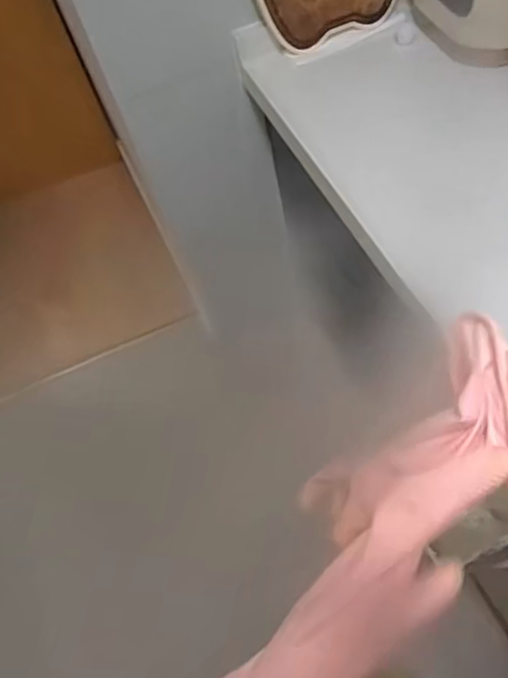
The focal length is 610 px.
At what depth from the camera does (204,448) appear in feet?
7.565

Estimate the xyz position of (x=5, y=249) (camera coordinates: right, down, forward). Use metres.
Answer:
(-0.726, -0.269, 1.933)

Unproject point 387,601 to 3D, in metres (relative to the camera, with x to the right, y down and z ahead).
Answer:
(0.068, 0.131, 0.299)

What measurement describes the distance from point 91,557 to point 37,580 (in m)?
0.173

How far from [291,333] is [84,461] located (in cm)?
96.3

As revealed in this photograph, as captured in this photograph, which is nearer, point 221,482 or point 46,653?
point 46,653

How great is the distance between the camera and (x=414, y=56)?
1023 millimetres

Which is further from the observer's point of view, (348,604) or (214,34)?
(214,34)

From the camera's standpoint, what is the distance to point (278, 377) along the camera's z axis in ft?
4.973

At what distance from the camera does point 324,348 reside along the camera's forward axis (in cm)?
145.5

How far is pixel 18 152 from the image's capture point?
2.023m

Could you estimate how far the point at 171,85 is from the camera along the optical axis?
1.120m

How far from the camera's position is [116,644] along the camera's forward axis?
6.889 ft

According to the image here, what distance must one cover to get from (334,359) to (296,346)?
0.323 ft

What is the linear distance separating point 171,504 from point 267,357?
37.69 inches

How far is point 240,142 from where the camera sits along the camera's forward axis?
121.6 centimetres

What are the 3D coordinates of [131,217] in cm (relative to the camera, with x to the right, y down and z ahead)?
(-39.0, -40.5, 209.6)

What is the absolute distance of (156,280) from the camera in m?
2.165

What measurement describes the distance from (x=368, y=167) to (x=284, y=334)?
1.649 ft

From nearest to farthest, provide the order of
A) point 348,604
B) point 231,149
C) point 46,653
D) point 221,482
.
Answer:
point 348,604
point 231,149
point 46,653
point 221,482

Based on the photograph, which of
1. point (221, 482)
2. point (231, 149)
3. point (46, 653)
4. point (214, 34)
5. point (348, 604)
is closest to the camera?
point (348, 604)

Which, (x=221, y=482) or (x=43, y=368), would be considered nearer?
(x=43, y=368)

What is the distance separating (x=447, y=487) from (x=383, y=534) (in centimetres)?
4.2
